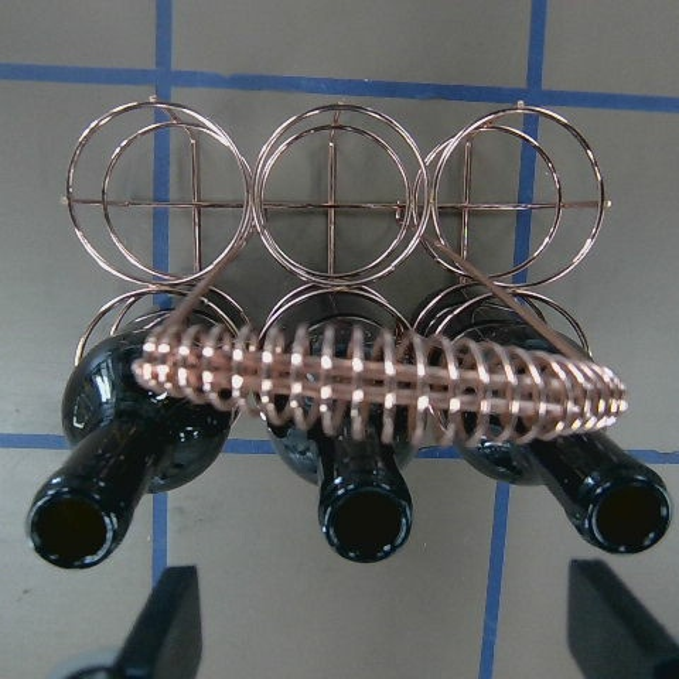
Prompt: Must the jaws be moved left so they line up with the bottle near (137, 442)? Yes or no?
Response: Yes.

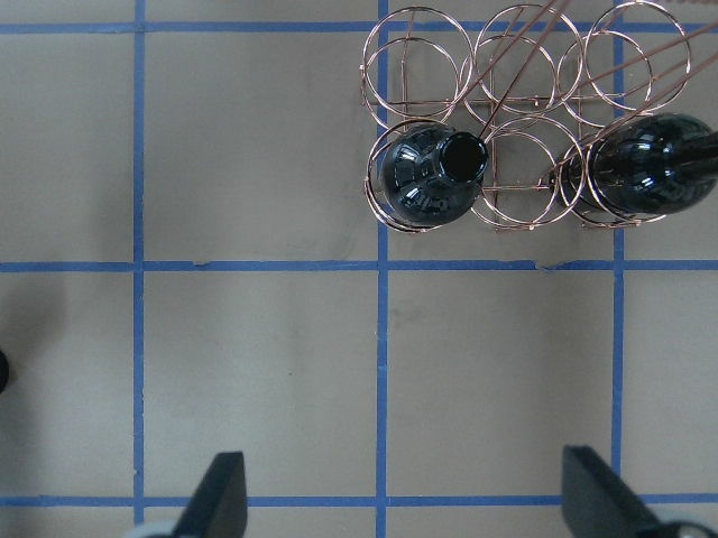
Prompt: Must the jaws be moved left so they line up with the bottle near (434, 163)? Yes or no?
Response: No.

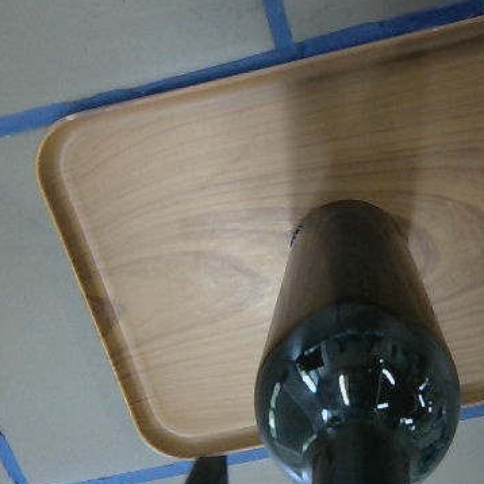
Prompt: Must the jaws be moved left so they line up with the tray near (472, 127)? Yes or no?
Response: No.

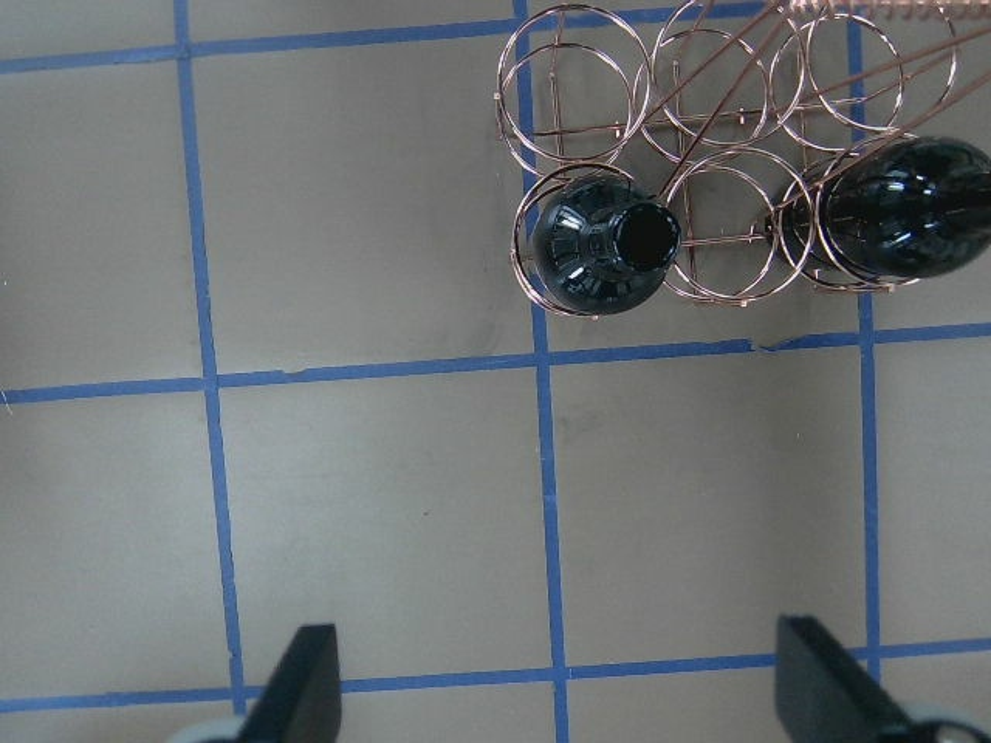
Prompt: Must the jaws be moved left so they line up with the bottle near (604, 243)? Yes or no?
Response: No.

